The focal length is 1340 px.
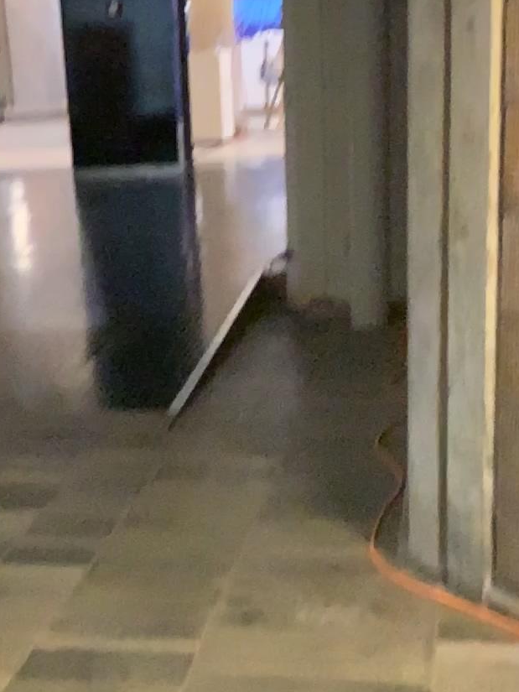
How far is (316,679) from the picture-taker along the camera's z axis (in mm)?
3294

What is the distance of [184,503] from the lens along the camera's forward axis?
4672 millimetres

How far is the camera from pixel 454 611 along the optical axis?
3572mm

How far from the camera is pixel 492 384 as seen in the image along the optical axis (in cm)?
346

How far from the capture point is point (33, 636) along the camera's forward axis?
351 centimetres

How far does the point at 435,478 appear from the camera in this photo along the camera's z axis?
3772 millimetres

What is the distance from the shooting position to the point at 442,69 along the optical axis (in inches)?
139

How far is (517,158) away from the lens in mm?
3371
